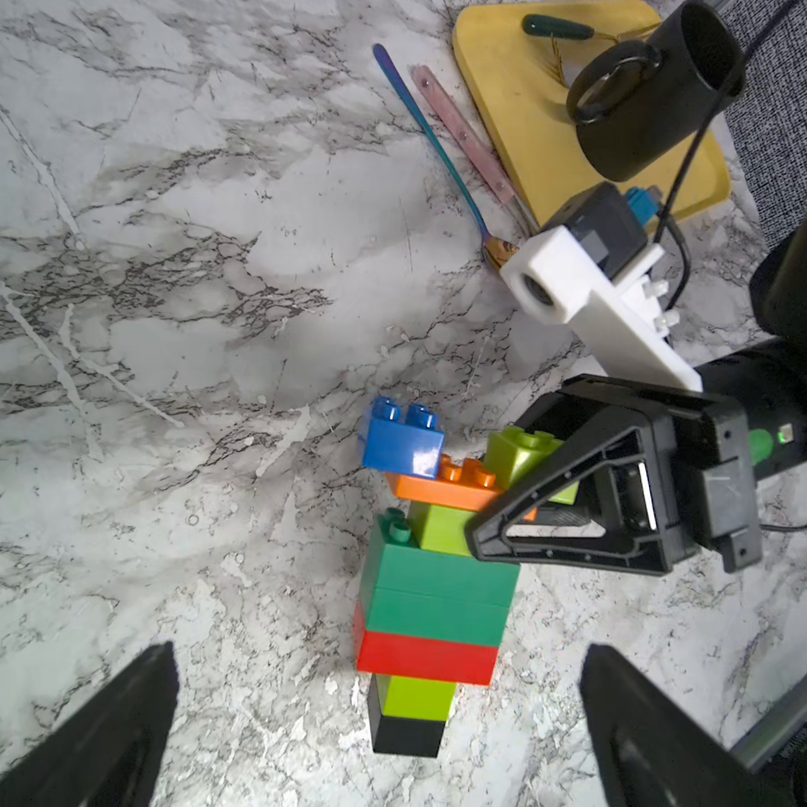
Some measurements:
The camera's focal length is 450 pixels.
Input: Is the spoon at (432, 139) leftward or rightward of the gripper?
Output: right
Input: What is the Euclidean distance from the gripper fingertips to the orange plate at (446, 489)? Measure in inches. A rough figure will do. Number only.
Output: 4
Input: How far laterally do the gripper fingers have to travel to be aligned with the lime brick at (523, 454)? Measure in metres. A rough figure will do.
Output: right: 0.06
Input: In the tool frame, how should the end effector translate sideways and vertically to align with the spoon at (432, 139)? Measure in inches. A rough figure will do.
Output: right: 2 / up: 4
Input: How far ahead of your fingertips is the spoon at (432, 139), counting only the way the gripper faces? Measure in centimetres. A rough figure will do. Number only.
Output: 31
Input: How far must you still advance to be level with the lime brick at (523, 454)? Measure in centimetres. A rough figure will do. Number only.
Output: 9
